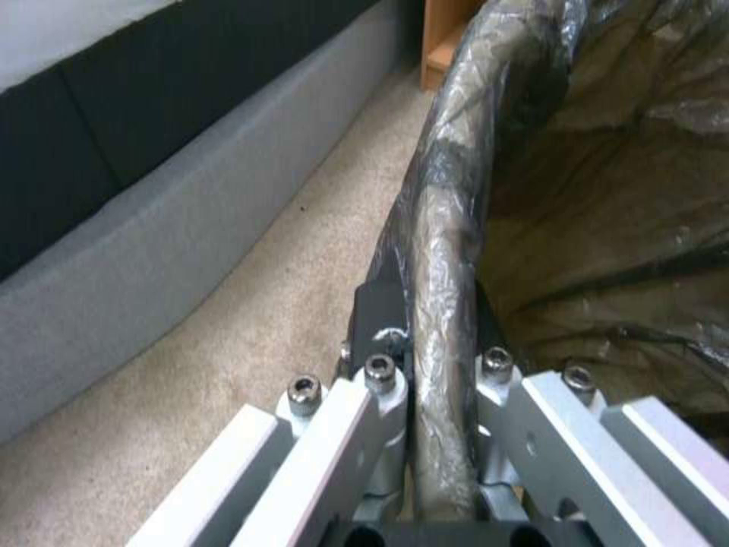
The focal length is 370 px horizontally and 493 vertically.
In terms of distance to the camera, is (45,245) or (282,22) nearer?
(45,245)

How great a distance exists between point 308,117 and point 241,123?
6.47 inches

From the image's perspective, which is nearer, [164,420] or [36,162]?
[36,162]

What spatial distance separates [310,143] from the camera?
72.0 cm

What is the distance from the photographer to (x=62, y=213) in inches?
15.98

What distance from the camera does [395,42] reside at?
0.91 metres

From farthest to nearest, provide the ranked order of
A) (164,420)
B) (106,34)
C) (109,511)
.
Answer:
(164,420), (109,511), (106,34)

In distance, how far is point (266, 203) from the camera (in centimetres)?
65.7

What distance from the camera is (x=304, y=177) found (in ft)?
2.42

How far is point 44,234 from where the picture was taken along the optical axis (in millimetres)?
398

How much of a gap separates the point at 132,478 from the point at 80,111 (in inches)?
13.08

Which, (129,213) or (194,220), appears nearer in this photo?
(129,213)

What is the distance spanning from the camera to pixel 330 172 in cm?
76.4

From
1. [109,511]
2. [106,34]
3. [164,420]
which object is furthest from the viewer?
[164,420]

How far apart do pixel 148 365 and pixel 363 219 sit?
39.5 cm

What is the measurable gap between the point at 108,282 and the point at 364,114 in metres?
0.60

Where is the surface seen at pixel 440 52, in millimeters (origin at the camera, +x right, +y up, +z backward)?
(175, 418, -889)

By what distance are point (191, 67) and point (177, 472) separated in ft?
1.27

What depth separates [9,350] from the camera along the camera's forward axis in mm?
409

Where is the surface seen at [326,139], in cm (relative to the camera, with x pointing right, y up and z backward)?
(-8.4, 22.4, -76.7)

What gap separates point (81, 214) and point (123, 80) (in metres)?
0.13

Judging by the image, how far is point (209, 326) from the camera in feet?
1.91

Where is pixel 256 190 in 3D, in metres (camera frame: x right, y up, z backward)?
(-0.186, 0.117, -0.619)
